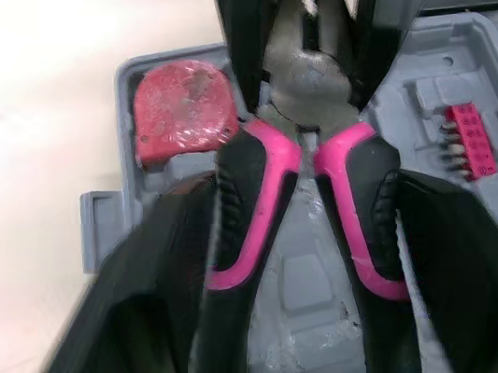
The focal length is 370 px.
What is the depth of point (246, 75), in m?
0.095
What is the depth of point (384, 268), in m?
0.081
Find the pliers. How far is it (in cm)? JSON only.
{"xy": [311, 86], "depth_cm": 9.8}
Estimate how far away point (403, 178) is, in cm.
9.5
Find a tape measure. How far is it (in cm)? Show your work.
Location: (184, 107)
Edge pixels: (134, 120), (232, 96)
Size in pixels = sqrt((232 - 134)^2 + (120 - 96)^2) = 101 px
True size ≈ 6.0 cm
Distance = focal length * true size / size in pixels = 370 * 6.0 / 101 = 22.0 cm
